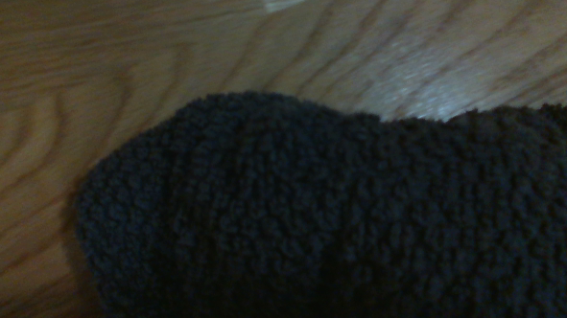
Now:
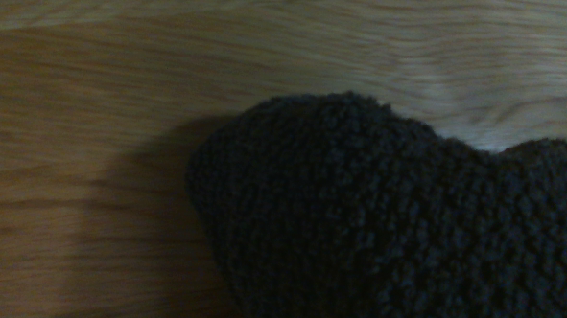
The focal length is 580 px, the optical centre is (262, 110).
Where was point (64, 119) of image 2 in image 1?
out of view
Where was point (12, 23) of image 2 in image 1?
out of view
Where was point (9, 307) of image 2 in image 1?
out of view
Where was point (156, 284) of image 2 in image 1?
out of view
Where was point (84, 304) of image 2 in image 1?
out of view
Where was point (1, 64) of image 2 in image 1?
out of view
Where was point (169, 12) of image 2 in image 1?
out of view
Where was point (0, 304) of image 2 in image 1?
out of view
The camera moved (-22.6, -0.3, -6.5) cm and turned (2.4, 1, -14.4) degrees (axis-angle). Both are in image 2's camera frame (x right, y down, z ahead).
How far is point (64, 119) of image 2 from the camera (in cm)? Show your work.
Same point in image 1: out of view, so can't triangulate
Depth by eye ≈ 19.5 cm
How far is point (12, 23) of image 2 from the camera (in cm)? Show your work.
Same point in image 1: out of view, so can't triangulate
Depth by eye ≈ 19.8 cm
